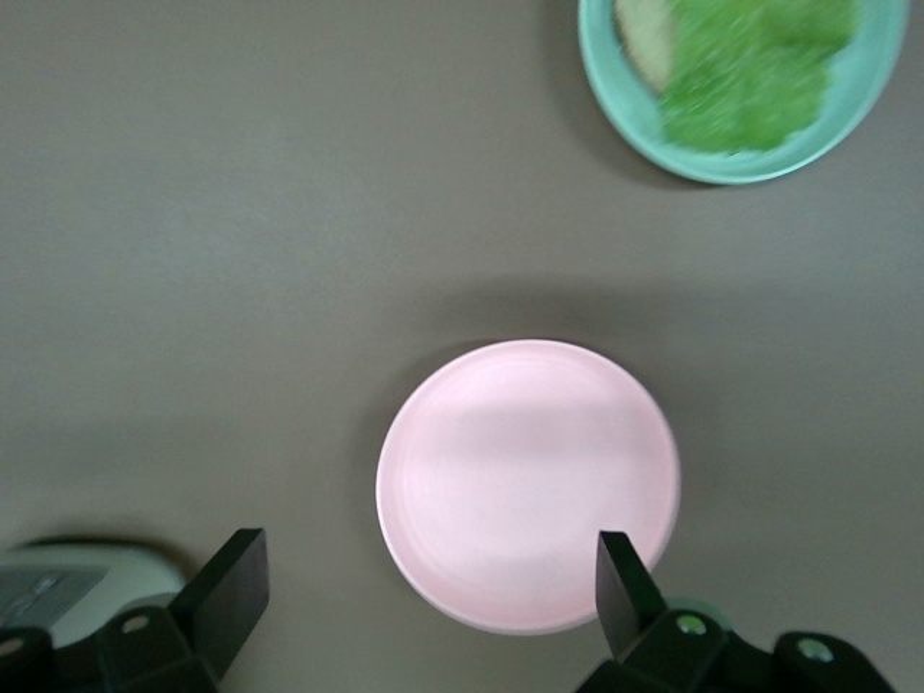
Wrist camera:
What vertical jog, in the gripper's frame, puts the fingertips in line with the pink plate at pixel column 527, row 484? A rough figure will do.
Down: 5 cm.
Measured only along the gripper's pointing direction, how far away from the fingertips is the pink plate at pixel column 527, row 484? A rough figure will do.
About 22 cm.
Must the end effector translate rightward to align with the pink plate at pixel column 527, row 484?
Yep
